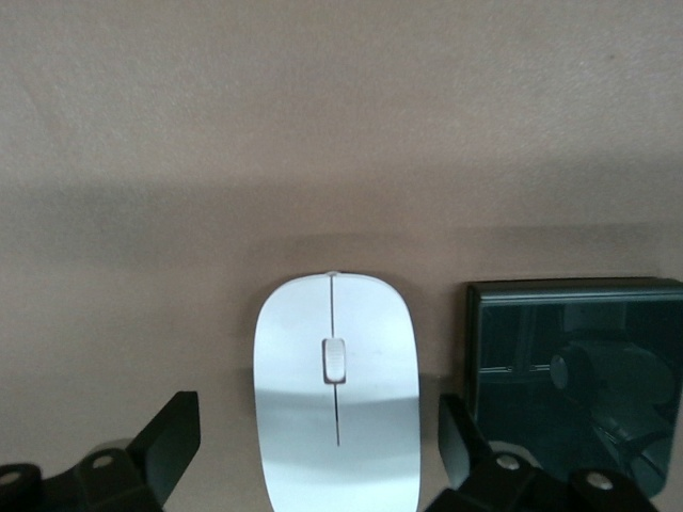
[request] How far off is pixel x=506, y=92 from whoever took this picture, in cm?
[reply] ~13.4 centimeters
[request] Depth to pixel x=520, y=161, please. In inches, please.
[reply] ~5.5 inches
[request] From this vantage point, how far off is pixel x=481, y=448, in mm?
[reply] ~116 millimeters
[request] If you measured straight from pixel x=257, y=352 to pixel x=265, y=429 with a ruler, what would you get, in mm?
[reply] ~27 millimeters
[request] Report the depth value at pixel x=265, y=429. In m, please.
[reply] ~0.141 meters
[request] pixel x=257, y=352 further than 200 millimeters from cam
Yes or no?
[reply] No
